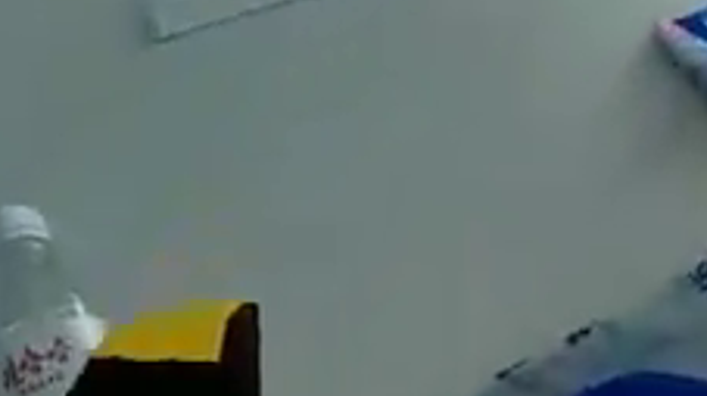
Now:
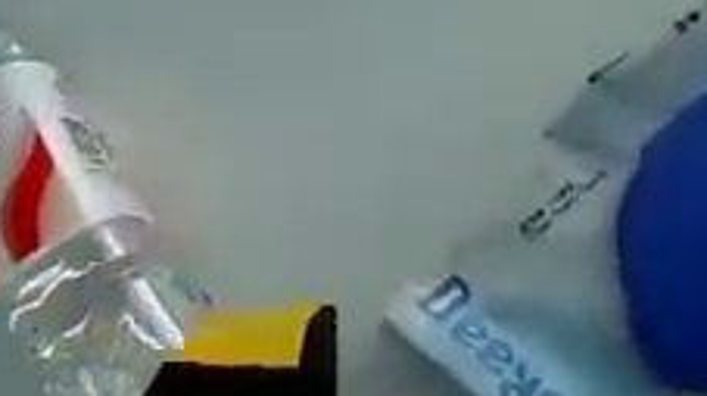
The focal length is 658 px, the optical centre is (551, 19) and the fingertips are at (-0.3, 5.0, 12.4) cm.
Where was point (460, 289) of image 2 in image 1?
out of view
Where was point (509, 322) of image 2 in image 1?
out of view
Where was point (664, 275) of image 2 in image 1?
out of view
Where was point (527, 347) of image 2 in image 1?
out of view
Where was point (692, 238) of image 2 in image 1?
out of view
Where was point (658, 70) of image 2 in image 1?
[553, 371]
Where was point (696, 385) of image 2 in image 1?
out of view
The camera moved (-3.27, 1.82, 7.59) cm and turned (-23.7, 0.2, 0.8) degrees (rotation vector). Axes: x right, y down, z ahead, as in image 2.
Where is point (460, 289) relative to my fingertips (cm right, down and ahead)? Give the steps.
Same point in image 1: out of view, so can't triangulate
Estimated depth ≈ 16.0 cm
Right of the camera ≈ -2.4 cm
Down from the camera ≈ 7.0 cm
Offset = (right, down, depth) - fingertips = (-2.4, 7.0, 16.0) - (-0.3, 5.0, 12.4) = (-2.1, 2.0, 3.6) cm
If I closed now, would that point be between the fingertips? no
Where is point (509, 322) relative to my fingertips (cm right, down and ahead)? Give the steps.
Same point in image 1: out of view, so can't triangulate
Estimated depth ≈ 15.9 cm
Right of the camera ≈ -1.1 cm
Down from the camera ≈ 7.9 cm
Offset = (right, down, depth) - fingertips = (-1.1, 7.9, 15.9) - (-0.3, 5.0, 12.4) = (-0.8, 2.9, 3.5) cm
If I closed now, would that point be between the fingertips? no
